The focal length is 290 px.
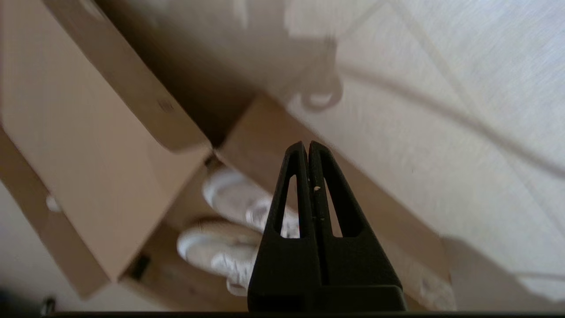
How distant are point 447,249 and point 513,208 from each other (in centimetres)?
10.3

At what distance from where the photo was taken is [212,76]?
31.8 centimetres

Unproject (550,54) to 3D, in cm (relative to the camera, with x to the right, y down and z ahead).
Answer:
(22.7, -8.9, 23.9)

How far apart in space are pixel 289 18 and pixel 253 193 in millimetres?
199

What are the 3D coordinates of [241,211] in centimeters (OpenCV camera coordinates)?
(-5.4, 6.6, 36.2)

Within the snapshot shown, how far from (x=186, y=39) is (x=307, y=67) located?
132mm

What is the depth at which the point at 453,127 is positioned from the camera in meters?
0.29

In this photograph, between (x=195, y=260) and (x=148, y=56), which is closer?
(x=148, y=56)

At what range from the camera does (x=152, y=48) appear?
0.31 meters

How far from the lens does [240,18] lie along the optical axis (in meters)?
0.28

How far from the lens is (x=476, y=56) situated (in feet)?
0.82

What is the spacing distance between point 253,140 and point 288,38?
0.11m

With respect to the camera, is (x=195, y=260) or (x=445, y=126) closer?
(x=445, y=126)

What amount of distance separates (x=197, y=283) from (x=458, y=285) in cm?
42.3

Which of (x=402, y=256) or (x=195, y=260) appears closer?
(x=402, y=256)

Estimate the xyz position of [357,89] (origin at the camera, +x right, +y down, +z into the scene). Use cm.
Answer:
(7.7, -7.2, 29.3)

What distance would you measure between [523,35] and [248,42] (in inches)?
9.62

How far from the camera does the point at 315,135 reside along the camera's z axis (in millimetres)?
334

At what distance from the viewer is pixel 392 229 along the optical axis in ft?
1.04

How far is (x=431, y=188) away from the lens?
344 mm

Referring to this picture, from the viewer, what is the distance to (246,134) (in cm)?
25.8
